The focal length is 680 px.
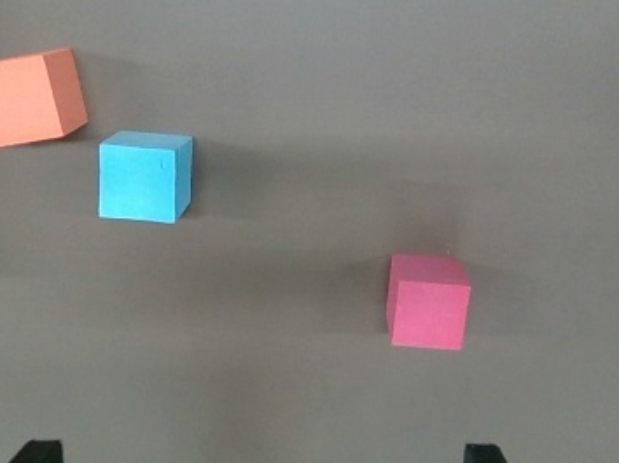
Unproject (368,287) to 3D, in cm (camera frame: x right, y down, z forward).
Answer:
(5.3, 5.0, 61.7)

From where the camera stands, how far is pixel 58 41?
0.546m

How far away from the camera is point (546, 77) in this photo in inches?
21.64

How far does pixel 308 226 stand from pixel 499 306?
0.190 m

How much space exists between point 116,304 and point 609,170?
454mm

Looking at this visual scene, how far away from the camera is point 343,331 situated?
63.2 cm

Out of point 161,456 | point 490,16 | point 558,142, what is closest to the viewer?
point 490,16

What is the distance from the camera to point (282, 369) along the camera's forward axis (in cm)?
64.7

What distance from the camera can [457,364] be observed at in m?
0.642

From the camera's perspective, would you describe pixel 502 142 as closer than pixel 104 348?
Yes

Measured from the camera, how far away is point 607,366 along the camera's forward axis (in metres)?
0.640

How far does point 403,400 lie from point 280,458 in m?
0.137

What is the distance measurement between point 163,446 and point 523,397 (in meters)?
0.355

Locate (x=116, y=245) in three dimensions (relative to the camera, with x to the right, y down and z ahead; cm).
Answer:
(-17.3, 1.2, 60.7)

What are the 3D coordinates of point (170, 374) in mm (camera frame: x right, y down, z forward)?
(-132, 136, 652)

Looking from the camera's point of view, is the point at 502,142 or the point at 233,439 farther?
the point at 233,439

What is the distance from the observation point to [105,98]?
0.562m

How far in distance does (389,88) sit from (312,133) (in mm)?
74

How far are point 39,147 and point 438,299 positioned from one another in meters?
0.360

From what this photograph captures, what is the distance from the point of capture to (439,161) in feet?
1.888

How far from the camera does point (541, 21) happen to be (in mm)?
534

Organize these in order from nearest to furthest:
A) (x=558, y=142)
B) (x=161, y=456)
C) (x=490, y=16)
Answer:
(x=490, y=16) → (x=558, y=142) → (x=161, y=456)

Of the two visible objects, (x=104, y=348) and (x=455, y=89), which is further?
(x=104, y=348)
